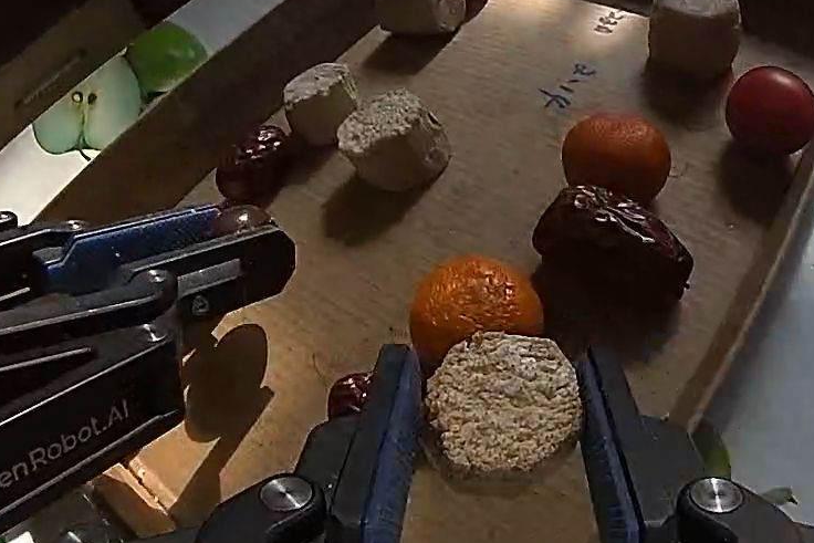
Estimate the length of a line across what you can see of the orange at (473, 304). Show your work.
Real size: about 3.2 cm
Opposite edges: (408, 329), (531, 283)
Size in the image = sqrt((531 - 408)^2 + (329 - 283)^2) = 131 px
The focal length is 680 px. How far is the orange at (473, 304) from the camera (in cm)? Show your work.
Distance = focal length * real size / size in the image = 680 * 3.2 / 131 = 16.6 cm
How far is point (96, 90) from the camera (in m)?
0.275
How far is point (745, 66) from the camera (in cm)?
24.1
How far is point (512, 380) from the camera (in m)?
0.112
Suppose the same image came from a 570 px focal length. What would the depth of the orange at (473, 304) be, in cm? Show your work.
Distance = focal length * real size / size in the image = 570 * 3.2 / 131 = 13.9 cm
